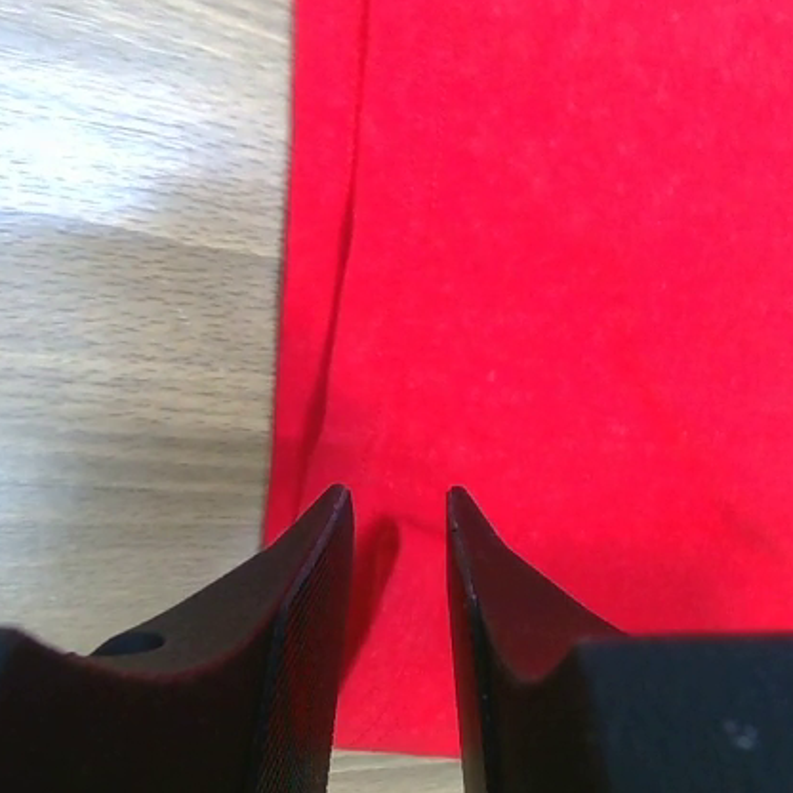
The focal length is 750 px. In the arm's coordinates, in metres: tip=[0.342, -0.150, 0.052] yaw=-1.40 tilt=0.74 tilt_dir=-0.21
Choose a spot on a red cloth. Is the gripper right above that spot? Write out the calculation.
Red cloth: pixel (660, 239)
Spot straight below the gripper: (352, 459)
Offset right in the image ≈ 0.083 m
Offset up in the image ≈ 0.054 m
Image right, in the arm's axes = (cos(yaw), sin(yaw)) = (cos(-1.40), sin(-1.40)) = (0.170, -0.985)
Image up, in the arm's axes = (-sin(yaw), cos(yaw)) = (0.985, 0.170)
Move = offset right × image right + offset up × image up = 0.083 × (0.170, -0.985) + 0.054 × (0.985, 0.170) = (0.067, -0.073) m
Goal = tip + move = (0.342, -0.150) + (0.067, -0.073) = (0.409, -0.223) m
Distance to move = √(0.067² + (-0.073)²) = 0.099 m
Lined up (within 0.02 m)? 0.099 ≥ 0.02, so no
